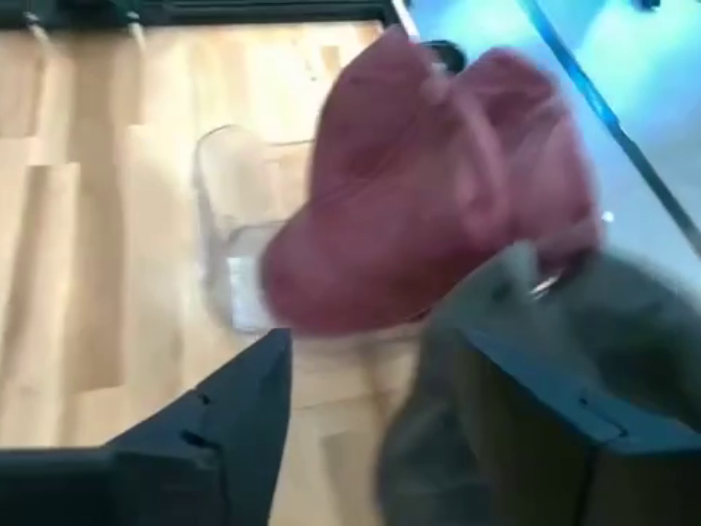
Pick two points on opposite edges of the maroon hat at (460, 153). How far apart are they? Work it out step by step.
True size ~ 18.5 cm
Edges: (302, 208), (569, 116)
Size in pixels = sqrt((569 - 302)**2 + (208 - 116)**2) = 282 px
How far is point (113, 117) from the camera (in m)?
0.487
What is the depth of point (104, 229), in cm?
41.8
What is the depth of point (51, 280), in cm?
38.7
